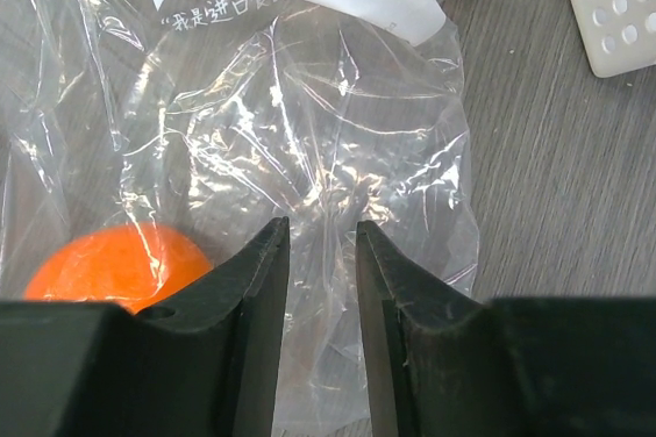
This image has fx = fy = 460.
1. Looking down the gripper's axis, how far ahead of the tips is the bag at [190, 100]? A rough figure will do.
10 cm in the pointing direction.
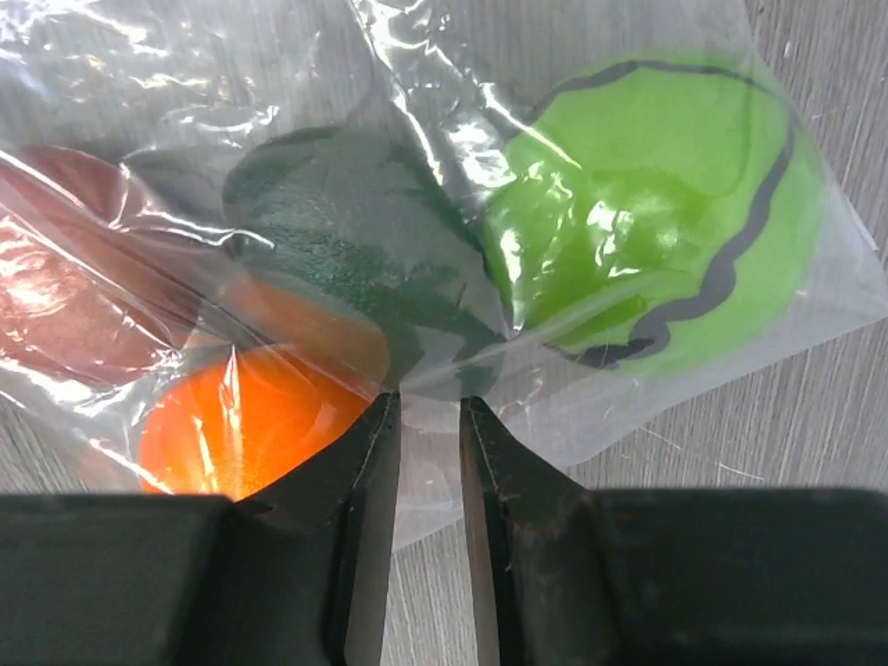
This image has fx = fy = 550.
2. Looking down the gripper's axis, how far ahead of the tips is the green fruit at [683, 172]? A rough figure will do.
6 cm in the pointing direction.
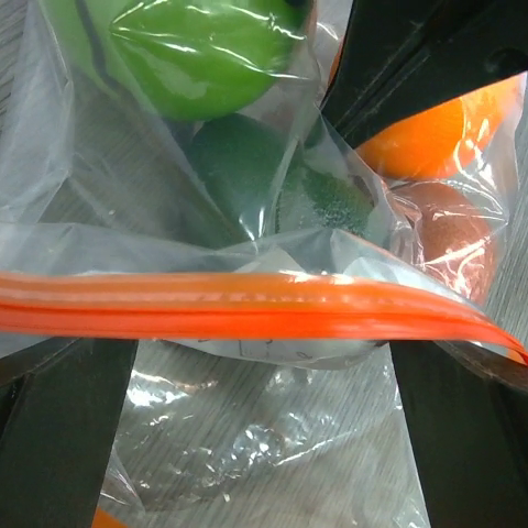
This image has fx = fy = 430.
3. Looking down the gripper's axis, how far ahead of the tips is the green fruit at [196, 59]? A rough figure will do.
3 cm in the pointing direction.
